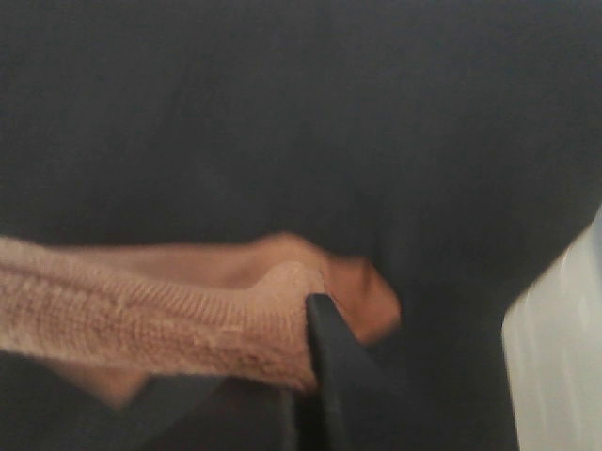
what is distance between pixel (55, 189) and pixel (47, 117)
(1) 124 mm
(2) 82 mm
2
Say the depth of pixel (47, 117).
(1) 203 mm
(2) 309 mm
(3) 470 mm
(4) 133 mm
3
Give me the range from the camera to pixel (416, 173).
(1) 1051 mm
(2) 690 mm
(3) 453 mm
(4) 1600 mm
3
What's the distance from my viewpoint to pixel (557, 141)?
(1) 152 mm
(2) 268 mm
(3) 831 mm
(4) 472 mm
4
